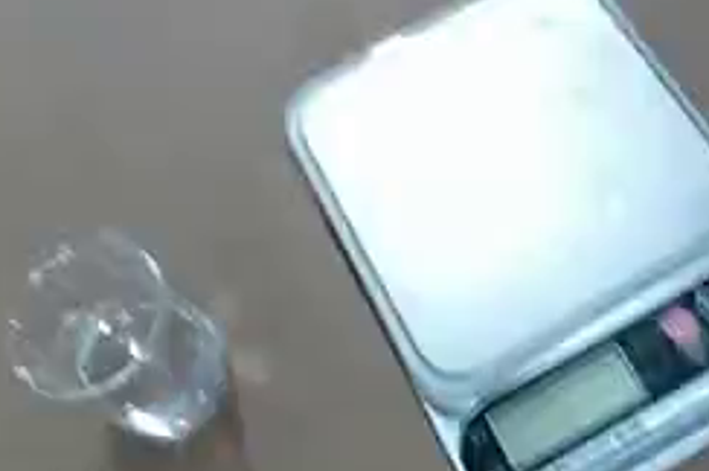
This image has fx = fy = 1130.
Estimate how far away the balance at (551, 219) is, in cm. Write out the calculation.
Real span ≈ 19.7 cm
Opposite edges: (440, 16), (682, 457)
Span in the image = sqrt((682 - 440)^2 + (457 - 16)^2) = 503 px
Depth = focal length * real span / span in the image = 1130 * 19.7 / 503 = 44.3 cm
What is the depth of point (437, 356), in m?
0.402
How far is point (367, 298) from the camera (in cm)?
45.6
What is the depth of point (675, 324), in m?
0.408
